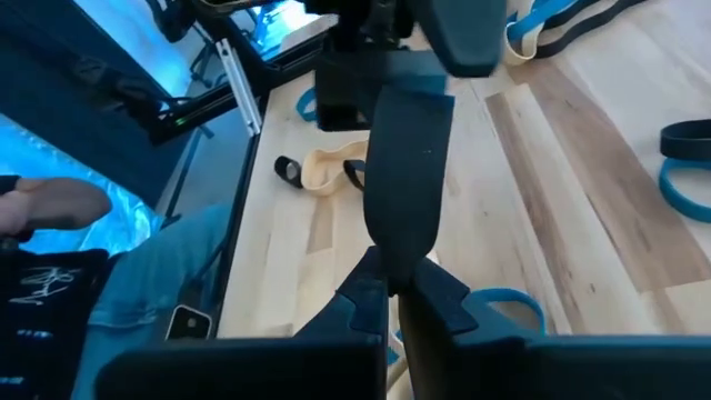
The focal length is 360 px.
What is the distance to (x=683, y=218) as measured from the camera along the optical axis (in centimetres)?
23.7

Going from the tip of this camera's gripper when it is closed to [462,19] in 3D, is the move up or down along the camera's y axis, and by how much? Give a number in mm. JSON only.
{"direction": "up", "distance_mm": 59}

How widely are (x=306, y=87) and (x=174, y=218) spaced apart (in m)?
1.798

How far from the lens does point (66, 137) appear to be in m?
1.779

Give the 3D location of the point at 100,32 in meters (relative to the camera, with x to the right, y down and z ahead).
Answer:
(-1.561, -0.993, 2.123)

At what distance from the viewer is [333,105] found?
0.170 meters

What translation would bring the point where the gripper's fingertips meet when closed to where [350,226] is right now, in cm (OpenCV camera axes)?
(-2.3, 0.8, 25.6)

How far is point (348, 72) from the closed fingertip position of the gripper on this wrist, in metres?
0.082

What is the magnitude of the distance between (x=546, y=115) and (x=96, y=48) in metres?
2.580

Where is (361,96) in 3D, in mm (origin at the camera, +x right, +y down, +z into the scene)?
(0, -43, 150)

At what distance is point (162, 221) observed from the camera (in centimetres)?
208.7

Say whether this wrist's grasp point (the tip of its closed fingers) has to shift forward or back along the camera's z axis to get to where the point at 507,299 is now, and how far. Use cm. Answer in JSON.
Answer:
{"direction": "forward", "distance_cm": 14.8}

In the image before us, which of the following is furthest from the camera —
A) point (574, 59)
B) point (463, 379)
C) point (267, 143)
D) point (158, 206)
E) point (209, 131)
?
point (209, 131)

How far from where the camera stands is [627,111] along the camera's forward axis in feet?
0.980

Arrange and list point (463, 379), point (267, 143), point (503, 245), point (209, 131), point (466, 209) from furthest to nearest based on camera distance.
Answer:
point (209, 131) > point (267, 143) > point (466, 209) > point (503, 245) > point (463, 379)

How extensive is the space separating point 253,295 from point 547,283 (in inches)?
10.69

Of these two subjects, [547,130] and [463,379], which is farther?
[547,130]

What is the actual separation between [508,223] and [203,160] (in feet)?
7.613

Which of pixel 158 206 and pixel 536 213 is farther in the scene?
pixel 158 206

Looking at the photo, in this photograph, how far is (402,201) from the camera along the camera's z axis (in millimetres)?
87

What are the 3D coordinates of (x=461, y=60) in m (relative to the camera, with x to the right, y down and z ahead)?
(0.021, -0.030, 0.078)

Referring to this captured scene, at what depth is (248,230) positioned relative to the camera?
0.433 meters

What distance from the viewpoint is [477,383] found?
0.049 metres

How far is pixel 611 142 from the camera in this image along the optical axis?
11.40 inches

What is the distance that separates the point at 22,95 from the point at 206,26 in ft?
5.791

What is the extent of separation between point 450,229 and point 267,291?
0.193m

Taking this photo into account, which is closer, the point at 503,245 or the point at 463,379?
the point at 463,379
